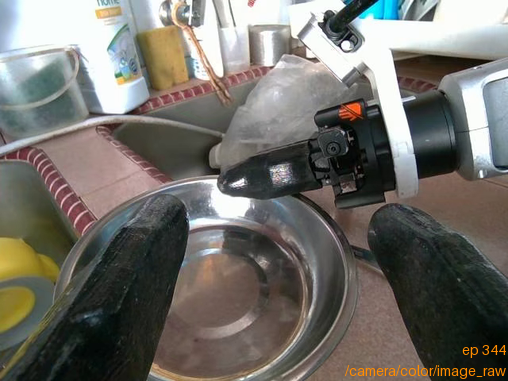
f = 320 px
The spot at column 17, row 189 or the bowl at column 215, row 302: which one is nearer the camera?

the bowl at column 215, row 302

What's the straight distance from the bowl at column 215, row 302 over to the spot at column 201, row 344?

2.5 centimetres

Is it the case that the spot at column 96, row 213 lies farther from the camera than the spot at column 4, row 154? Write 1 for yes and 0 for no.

0

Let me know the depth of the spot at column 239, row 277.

19.3 centimetres

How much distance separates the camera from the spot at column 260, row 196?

19.9 centimetres

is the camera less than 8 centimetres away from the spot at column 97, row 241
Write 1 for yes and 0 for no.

0

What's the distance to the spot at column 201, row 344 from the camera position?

16.1 centimetres

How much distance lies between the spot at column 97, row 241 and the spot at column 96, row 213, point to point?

9.5 centimetres

